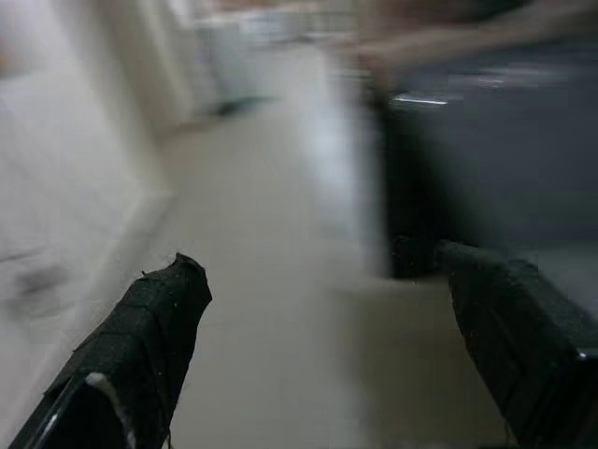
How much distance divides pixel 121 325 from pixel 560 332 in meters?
0.08

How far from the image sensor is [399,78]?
2.451 feet

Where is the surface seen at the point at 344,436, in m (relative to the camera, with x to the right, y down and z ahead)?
(0.097, 0.450, 0.804)

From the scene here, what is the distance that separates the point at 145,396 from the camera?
0.226 ft

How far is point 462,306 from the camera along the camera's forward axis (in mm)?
91

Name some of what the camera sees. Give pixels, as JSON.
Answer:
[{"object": "pale tiled floor", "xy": [279, 308]}]

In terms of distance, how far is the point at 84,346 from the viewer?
0.07 m

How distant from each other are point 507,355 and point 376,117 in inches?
30.50

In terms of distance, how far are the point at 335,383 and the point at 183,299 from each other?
2.964ft

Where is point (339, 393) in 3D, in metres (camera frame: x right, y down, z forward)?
(0.095, 0.392, 0.881)

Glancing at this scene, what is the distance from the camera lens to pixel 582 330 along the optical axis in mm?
62

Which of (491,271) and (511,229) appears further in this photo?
(511,229)

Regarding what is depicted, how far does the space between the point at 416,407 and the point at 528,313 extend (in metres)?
0.86

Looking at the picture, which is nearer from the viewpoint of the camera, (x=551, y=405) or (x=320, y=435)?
(x=551, y=405)

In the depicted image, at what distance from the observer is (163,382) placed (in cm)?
7.4

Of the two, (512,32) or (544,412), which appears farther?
(512,32)

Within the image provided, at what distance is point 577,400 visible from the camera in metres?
0.06

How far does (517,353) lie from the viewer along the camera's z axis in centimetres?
7.1
